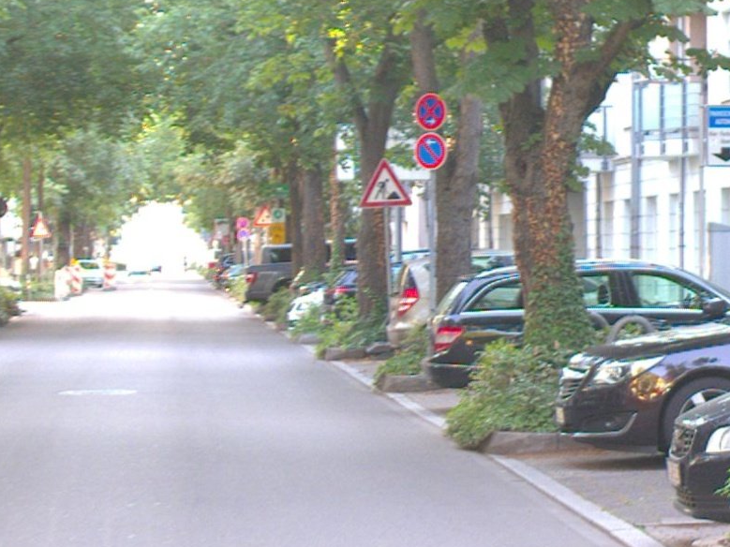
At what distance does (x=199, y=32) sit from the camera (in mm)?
61120

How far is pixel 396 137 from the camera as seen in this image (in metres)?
49.3

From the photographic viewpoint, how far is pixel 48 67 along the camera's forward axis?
74.3 metres

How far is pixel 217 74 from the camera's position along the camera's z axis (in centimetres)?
7158

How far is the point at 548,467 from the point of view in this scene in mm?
23485

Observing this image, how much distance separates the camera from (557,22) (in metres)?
26.5

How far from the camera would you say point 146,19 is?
7115 cm
